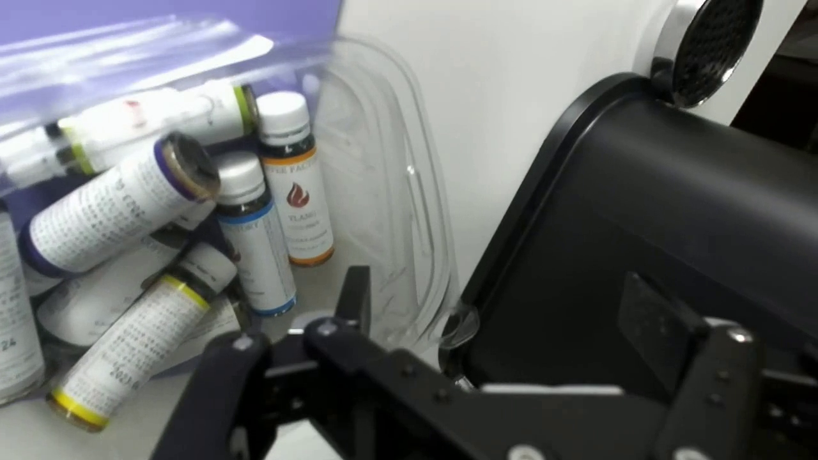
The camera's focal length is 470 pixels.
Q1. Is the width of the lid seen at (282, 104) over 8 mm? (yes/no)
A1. Yes.

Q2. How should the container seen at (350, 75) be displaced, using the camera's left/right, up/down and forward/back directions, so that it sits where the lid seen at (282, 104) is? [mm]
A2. Left 22 mm, down 22 mm, back 32 mm.

